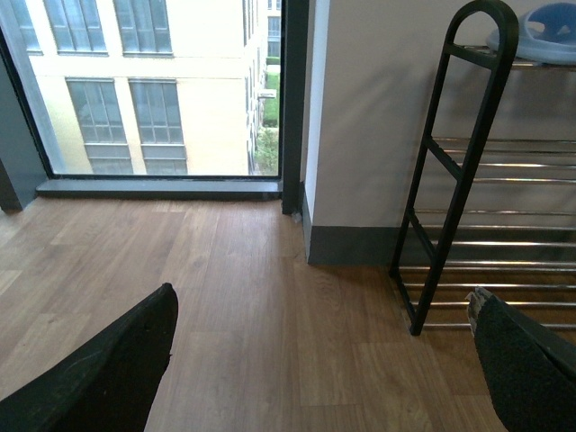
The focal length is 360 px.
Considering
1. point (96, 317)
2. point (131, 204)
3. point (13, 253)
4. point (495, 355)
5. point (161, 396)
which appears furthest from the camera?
point (131, 204)

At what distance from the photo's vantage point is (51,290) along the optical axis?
0.811 metres

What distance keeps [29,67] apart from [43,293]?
73.2 centimetres

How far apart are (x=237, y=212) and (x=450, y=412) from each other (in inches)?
29.66

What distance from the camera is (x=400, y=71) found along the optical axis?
64.4cm

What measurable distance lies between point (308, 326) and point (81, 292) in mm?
518

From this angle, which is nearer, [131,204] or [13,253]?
[13,253]

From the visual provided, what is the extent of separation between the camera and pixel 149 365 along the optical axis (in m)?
0.082

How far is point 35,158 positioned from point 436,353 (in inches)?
50.85

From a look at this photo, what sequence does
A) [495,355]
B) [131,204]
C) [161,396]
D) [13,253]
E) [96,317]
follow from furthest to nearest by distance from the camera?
[131,204] → [13,253] → [96,317] → [161,396] → [495,355]

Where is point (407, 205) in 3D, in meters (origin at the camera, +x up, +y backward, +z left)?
(0.032, -0.745, -0.248)

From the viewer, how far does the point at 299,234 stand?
3.305 ft

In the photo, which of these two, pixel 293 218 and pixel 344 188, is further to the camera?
pixel 293 218

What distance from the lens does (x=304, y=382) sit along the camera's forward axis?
0.622 metres

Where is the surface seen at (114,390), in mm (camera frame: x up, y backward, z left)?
(-33, -69, 34)

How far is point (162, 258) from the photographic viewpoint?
0.911 meters

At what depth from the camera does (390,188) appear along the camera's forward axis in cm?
76.4

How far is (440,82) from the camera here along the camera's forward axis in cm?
59.5

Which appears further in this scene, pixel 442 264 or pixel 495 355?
pixel 442 264

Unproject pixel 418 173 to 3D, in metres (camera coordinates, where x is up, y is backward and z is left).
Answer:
(0.093, -0.701, -0.254)

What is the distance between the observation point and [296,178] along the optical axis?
101.5cm

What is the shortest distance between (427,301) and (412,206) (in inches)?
8.18

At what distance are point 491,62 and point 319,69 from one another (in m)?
0.345
